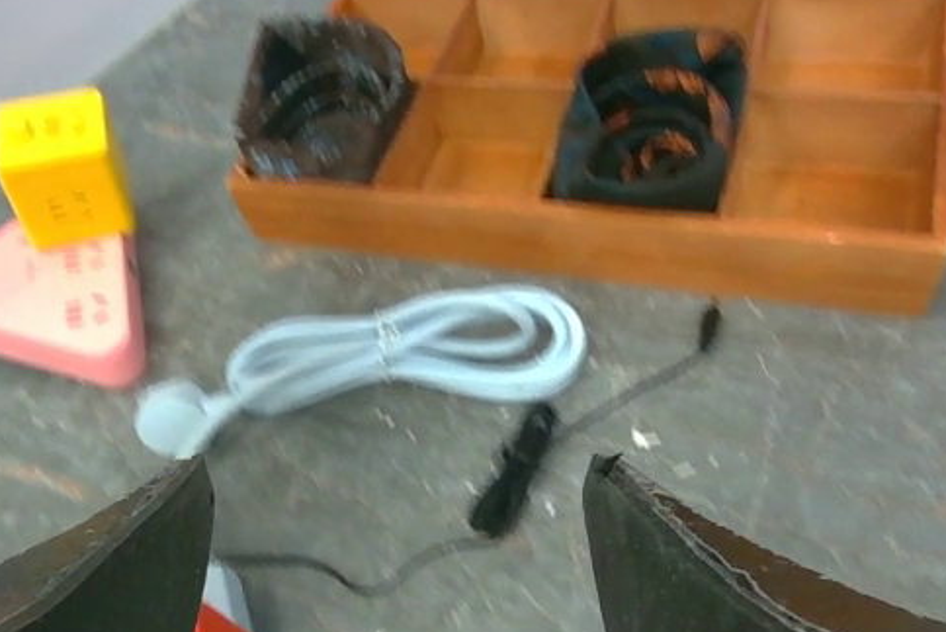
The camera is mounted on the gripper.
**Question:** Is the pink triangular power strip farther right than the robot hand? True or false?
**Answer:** False

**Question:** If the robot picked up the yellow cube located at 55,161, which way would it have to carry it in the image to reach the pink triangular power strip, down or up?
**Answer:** down

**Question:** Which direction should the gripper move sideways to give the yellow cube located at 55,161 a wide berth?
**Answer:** right

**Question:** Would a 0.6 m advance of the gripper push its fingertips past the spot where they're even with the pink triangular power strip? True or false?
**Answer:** True

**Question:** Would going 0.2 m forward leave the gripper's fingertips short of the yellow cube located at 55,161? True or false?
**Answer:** True

